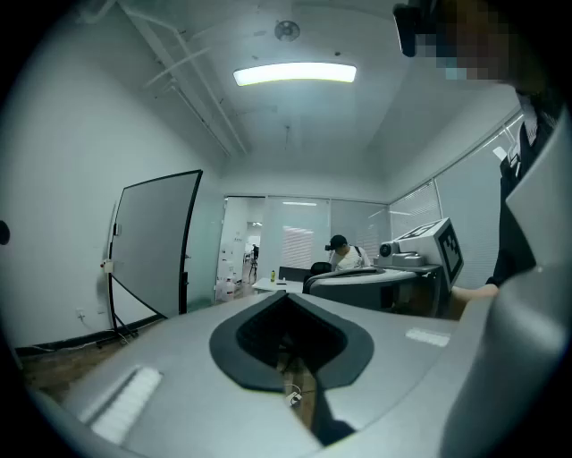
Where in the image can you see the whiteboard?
(153, 246)

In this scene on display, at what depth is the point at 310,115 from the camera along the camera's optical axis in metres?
2.021

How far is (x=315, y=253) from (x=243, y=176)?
227.3 cm

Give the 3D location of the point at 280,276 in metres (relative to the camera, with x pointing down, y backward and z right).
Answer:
(0.924, -2.429, -0.117)

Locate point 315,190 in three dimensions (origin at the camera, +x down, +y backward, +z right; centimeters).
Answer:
(-76.0, -265.0, 58.0)

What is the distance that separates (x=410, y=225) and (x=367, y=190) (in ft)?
3.678

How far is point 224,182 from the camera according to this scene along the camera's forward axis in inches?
113.66

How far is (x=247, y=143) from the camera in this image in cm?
280.0

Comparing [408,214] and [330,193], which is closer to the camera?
[408,214]

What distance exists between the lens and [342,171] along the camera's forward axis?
2646 millimetres

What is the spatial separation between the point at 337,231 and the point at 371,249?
0.784m

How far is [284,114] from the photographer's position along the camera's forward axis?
2.023 meters

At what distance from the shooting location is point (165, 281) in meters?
0.597

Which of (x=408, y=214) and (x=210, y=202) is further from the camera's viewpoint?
(x=210, y=202)

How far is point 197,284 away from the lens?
87.08 inches

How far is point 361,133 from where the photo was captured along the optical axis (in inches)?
87.69

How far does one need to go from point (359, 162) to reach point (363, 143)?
43.3cm
